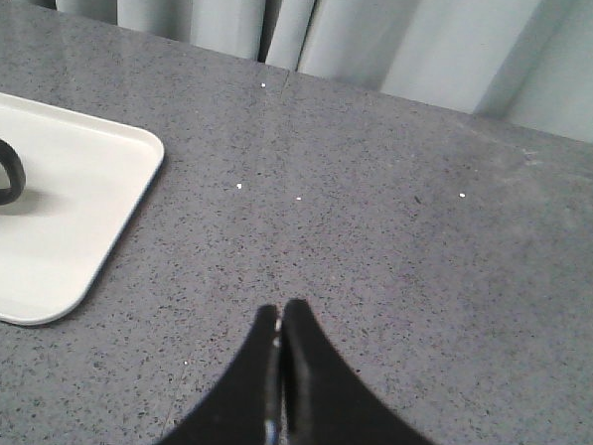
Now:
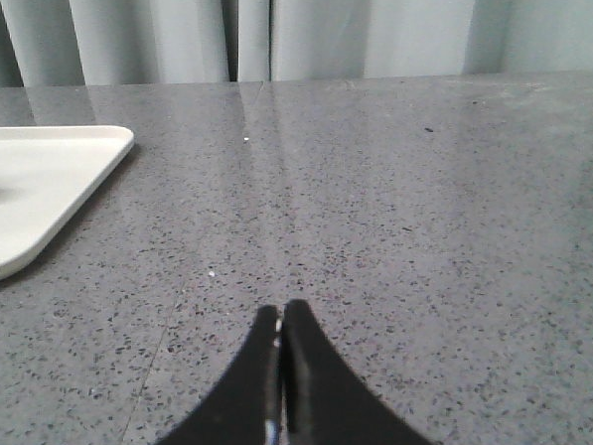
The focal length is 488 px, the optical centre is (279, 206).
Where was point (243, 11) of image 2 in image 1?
[288, 2]
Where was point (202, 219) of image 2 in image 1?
[211, 277]
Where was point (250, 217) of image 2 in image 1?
[249, 284]
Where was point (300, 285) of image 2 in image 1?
hidden
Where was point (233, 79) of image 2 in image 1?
[262, 59]
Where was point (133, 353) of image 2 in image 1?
[150, 419]
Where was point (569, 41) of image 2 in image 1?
[578, 112]
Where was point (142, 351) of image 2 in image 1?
[156, 418]
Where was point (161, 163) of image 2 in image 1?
[184, 187]
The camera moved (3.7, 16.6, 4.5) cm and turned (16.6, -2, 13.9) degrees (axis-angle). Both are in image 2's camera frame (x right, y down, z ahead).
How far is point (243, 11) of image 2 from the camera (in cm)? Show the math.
Match in image 1: (288, 2)
Lens distortion: small
Corrected for the turn = (288, 2) rotated by (-16.6, 2, -13.9) degrees = (274, 154)
Disparity in y = 154 - 11 = 143 px
Pixels from centre = 154 - 206 = -52 px
Depth = (focal length × move down - pixels from centre × move ahead) / disparity = (488 × 16.6 - (-52) × 4.5) / 143 = (8100.8 - (-234)) / 143 = 8334.8 / 143 = 58.3 cm
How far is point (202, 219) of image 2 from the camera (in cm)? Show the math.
Match in image 1: (211, 277)
Lens distortion: small
Corrected for the turn = (211, 277) rotated by (-16.6, 2, -13.9) degrees = (262, 444)
Disparity in y = 444 - 219 = 225 px
Pixels from centre = 444 - 206 = 238 px
Depth = (focal length × move down - pixels from centre × move ahead) / disparity = (488 × 16.6 - 238 × 4.5) / 225 = (8100.8 - 1071) / 225 = 7029.8 / 225 = 31.2 cm
